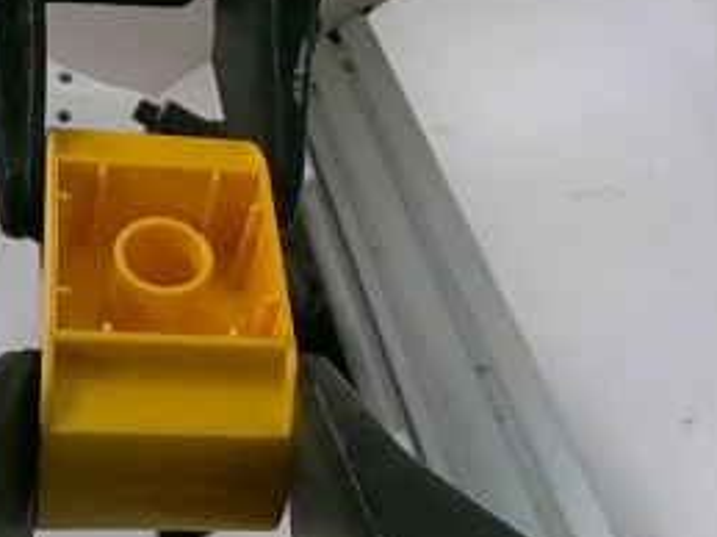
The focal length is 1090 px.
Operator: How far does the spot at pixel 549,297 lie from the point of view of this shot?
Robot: 21.1 inches
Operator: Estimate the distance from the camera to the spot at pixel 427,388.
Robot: 21.5 inches
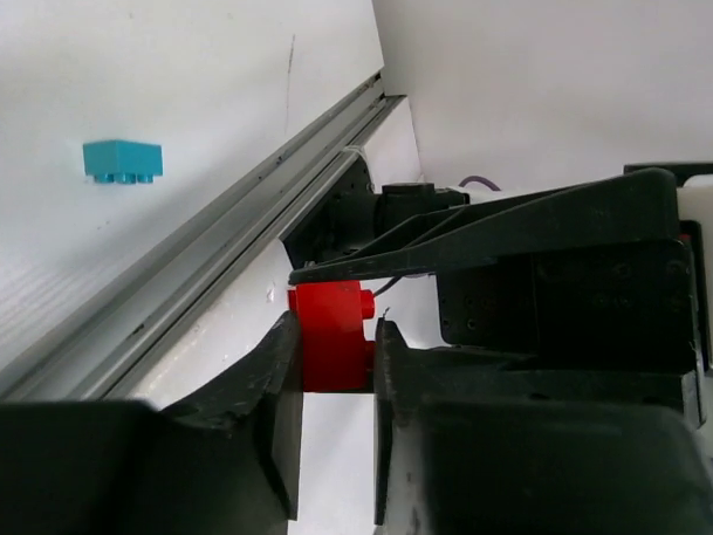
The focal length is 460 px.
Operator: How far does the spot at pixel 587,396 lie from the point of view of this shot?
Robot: 5.7 inches
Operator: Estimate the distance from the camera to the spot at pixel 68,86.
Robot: 10.5 inches
